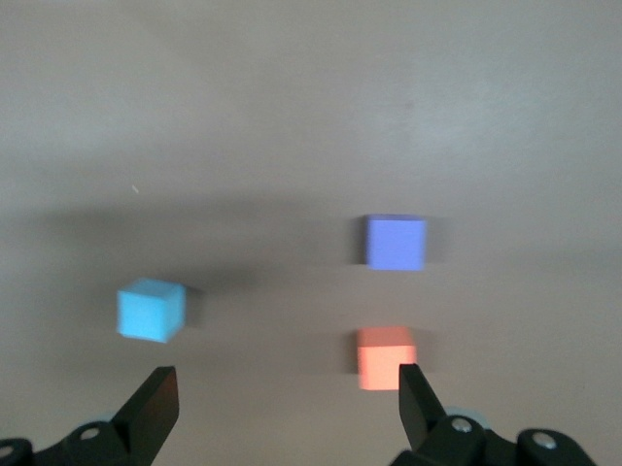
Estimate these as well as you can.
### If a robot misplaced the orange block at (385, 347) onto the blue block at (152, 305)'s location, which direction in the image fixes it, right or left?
right

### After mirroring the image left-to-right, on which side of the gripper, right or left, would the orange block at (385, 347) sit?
left

